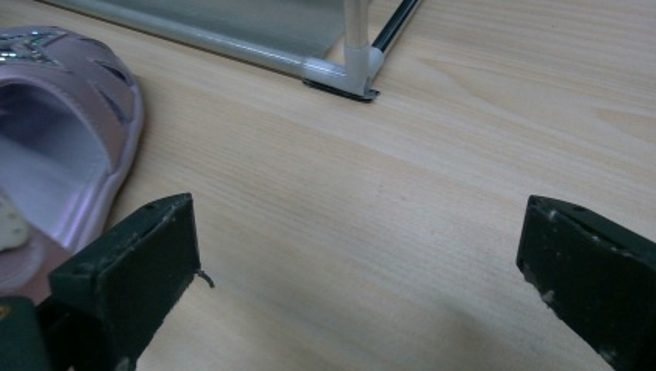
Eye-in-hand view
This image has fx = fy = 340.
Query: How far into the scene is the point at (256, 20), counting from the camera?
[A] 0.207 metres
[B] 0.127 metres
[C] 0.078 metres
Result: [A]
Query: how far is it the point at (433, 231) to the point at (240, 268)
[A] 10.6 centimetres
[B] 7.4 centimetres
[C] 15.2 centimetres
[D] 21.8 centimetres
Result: [B]
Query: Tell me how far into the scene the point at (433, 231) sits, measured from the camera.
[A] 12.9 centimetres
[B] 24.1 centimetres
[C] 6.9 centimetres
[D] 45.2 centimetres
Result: [A]
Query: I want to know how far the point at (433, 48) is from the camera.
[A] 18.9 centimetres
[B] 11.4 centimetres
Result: [A]
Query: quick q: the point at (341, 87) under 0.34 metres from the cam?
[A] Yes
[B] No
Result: [A]
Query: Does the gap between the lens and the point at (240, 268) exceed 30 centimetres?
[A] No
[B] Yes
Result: [A]
